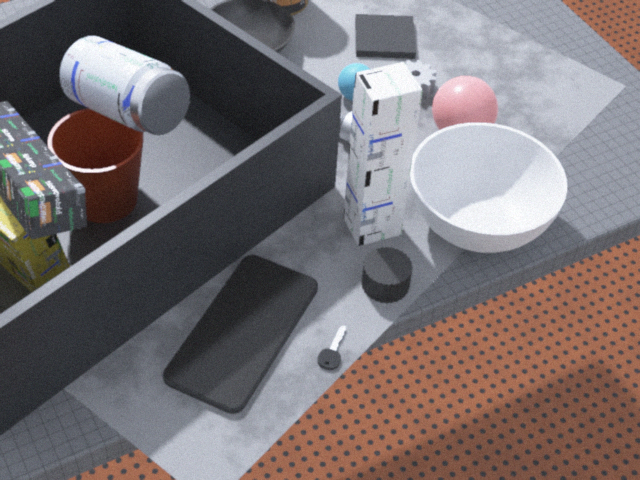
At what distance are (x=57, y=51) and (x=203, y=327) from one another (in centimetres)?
35.1

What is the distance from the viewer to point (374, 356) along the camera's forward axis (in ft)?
6.158

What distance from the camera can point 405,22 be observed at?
1.230 meters

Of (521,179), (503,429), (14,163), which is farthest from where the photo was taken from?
(503,429)

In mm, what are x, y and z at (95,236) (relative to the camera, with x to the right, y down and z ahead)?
(-210, -3, 1005)

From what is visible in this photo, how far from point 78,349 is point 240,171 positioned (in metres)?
0.200

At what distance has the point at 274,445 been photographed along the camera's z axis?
175.2cm

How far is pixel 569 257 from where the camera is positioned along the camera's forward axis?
103.4 centimetres

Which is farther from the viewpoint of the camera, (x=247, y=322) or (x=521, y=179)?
(x=521, y=179)

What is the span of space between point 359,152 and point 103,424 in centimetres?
31.7

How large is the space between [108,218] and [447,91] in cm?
35.7

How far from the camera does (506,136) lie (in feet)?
3.424

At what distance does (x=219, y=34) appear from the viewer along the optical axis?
1.043 meters

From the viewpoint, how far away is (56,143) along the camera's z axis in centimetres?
98.5

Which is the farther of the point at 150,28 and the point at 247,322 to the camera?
the point at 150,28

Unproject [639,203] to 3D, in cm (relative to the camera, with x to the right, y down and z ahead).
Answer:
(31.7, -3.6, 106.7)

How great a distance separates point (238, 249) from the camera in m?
0.988
